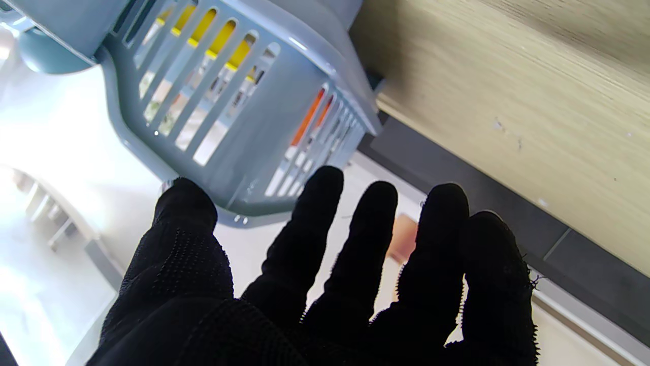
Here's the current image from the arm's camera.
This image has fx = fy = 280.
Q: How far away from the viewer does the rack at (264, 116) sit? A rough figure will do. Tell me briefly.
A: 0.19 m or so.
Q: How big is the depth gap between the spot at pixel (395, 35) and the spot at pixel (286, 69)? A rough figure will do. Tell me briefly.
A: by 0.05 m
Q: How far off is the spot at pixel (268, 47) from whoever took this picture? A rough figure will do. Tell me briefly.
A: The spot at pixel (268, 47) sits about 0.19 m away.
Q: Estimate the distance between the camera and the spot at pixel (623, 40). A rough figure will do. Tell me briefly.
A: Estimated at 0.11 m.
